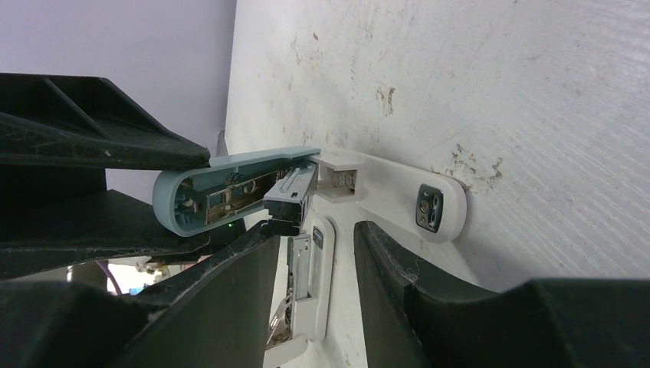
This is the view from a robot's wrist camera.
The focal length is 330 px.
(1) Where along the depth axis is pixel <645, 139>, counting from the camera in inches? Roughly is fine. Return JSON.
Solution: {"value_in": 3}
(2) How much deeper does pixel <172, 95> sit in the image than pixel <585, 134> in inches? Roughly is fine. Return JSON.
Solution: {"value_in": 24}
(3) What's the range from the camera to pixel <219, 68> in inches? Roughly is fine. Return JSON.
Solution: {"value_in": 27}
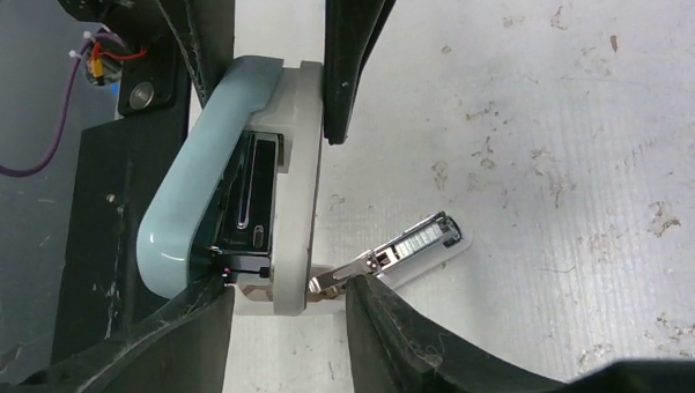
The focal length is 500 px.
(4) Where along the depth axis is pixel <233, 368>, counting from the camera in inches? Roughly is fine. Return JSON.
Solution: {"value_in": 15}
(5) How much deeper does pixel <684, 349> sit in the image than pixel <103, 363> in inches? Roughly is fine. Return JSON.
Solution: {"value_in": 8}
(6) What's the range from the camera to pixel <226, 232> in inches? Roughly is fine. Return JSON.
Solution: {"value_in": 5}
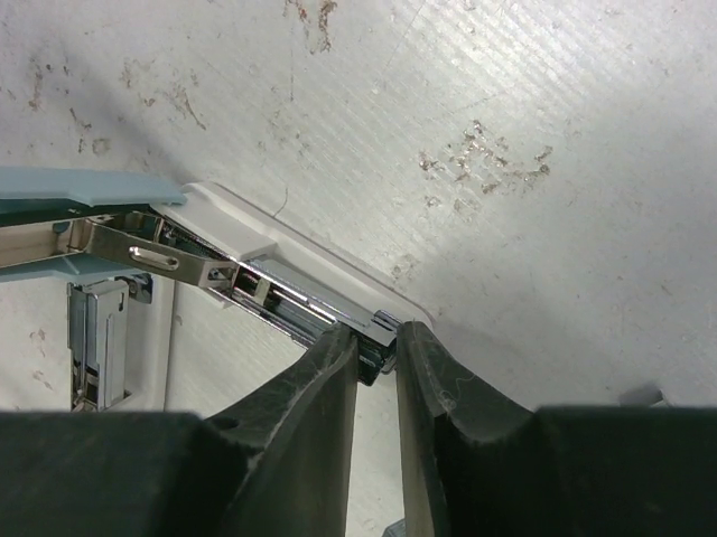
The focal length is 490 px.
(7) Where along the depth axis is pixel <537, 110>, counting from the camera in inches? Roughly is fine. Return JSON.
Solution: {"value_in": 5}
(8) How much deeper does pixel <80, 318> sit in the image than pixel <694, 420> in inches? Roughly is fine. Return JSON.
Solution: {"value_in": 6}
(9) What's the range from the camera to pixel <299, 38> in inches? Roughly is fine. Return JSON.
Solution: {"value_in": 6}
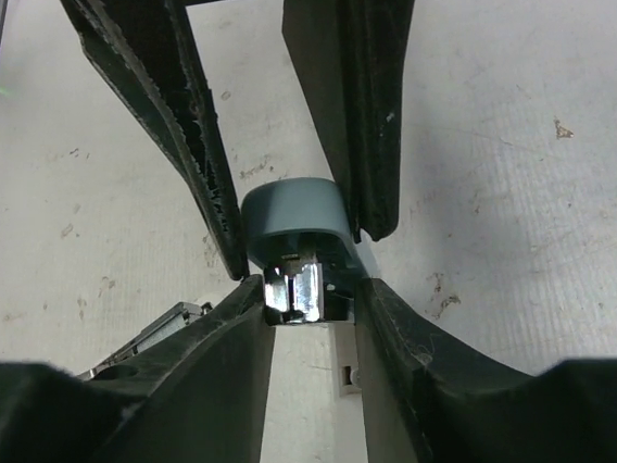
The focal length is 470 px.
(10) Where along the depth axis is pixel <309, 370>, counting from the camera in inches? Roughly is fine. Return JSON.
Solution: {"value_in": 9}
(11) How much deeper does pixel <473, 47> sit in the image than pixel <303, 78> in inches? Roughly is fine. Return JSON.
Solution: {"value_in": 5}
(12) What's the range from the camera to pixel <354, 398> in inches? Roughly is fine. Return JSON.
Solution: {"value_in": 9}
